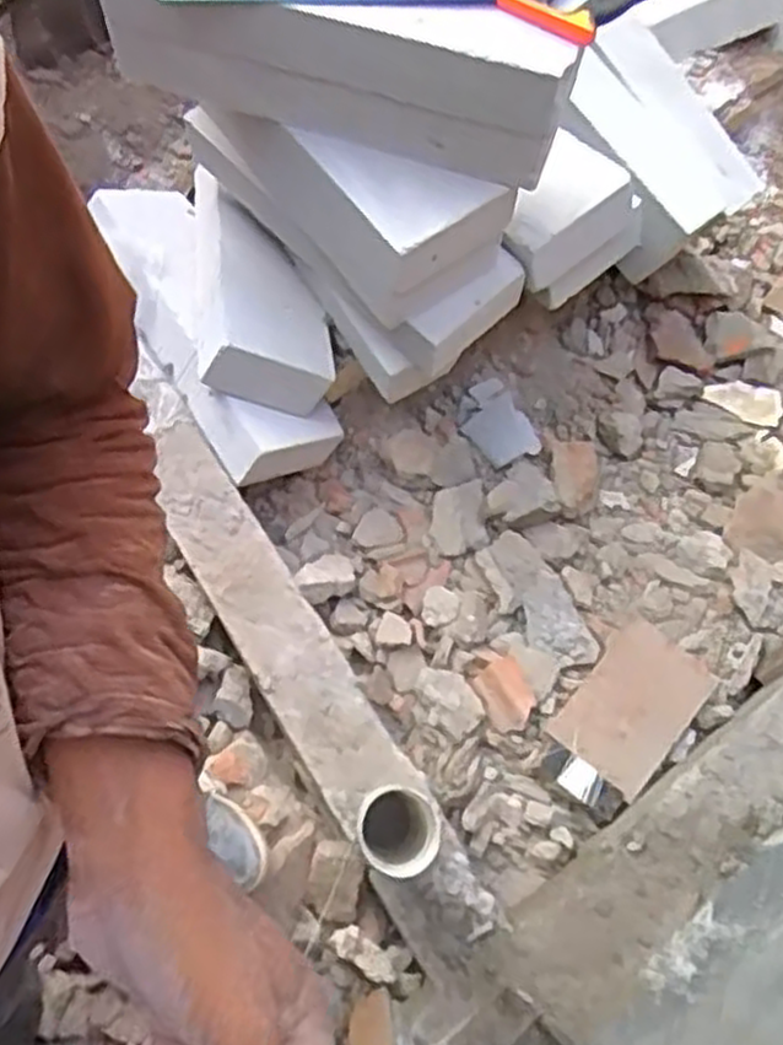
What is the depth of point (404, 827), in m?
1.151
